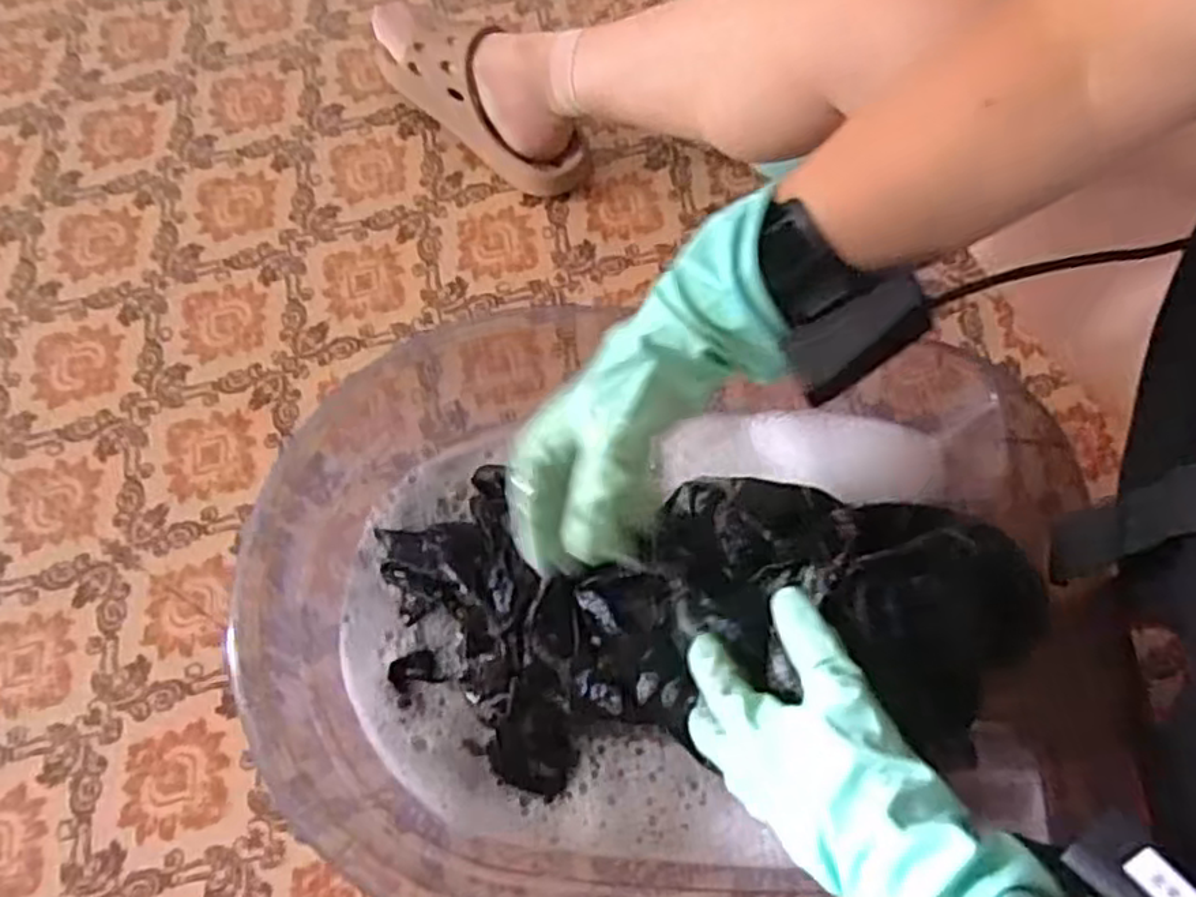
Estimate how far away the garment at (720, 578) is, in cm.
53.1
